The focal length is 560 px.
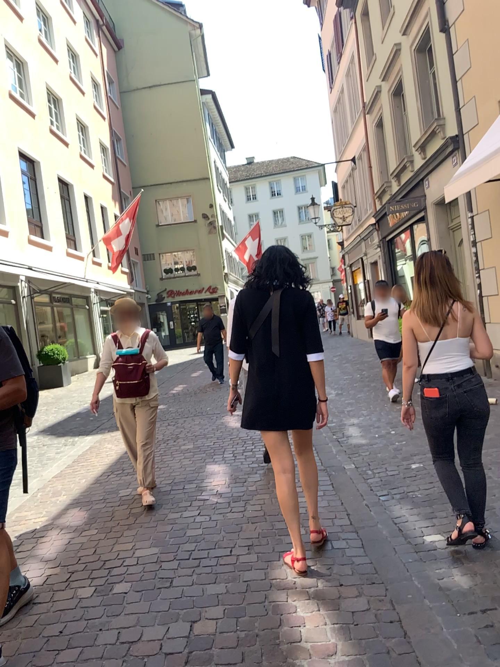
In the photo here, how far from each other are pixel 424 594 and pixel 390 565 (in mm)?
316

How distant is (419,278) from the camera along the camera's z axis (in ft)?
9.59

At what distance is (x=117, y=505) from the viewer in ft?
13.6

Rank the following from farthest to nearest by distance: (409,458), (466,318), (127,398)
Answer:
(409,458), (127,398), (466,318)

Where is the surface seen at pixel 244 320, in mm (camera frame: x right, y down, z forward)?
(-34, -60, 3018)

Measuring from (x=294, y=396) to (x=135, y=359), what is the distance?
1.74 m

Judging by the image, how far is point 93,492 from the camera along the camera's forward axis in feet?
14.9

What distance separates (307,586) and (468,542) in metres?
0.87

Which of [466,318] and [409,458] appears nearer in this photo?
[466,318]

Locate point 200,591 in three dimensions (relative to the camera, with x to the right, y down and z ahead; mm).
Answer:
(-245, 1261, 2707)

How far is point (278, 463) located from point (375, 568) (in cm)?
71

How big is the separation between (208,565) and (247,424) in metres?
0.80

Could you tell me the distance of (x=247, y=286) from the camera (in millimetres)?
2992

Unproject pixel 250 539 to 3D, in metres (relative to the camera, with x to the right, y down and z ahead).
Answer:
(-0.01, 1.22, 3.29)

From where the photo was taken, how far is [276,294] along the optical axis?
9.39 ft

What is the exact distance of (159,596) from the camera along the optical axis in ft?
8.84

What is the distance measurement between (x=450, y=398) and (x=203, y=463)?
8.85ft

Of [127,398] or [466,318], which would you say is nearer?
[466,318]

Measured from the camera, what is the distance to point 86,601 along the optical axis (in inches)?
107

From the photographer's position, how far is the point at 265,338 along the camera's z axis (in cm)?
288

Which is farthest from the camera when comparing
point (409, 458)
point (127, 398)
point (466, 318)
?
point (409, 458)

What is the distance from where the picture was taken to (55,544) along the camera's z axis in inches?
138
